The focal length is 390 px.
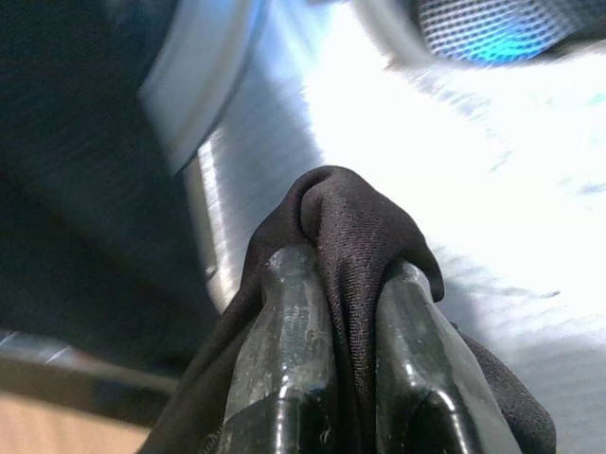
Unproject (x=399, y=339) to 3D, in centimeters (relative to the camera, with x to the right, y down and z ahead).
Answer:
(1.5, 1.8, 6.2)

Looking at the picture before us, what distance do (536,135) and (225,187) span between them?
6.42 inches

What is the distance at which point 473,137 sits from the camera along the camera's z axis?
18.1 cm

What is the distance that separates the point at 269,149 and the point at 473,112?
0.105 meters

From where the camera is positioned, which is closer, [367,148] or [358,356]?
[358,356]

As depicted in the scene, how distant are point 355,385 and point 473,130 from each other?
0.500 ft

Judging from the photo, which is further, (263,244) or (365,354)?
(263,244)

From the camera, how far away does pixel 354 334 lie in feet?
0.227

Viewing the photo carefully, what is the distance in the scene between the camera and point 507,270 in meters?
0.186

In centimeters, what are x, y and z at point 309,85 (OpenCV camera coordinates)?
(0.2, -7.4, 20.1)

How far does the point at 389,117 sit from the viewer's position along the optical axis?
19.3 centimetres

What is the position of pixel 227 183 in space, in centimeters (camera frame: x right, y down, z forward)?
(-4.6, -2.6, 22.9)

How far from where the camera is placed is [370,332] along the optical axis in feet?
0.226

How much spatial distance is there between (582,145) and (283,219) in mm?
146

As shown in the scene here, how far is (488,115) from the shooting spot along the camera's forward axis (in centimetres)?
17.8

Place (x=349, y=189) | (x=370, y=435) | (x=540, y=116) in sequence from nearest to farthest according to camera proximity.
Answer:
(x=370, y=435)
(x=349, y=189)
(x=540, y=116)

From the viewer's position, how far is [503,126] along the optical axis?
6.95 inches

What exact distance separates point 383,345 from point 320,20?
0.186 meters

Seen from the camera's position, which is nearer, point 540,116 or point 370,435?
point 370,435

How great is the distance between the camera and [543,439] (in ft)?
0.277

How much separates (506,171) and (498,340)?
8.6 cm

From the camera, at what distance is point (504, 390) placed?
0.084 meters

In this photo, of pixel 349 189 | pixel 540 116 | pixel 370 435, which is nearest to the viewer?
pixel 370 435
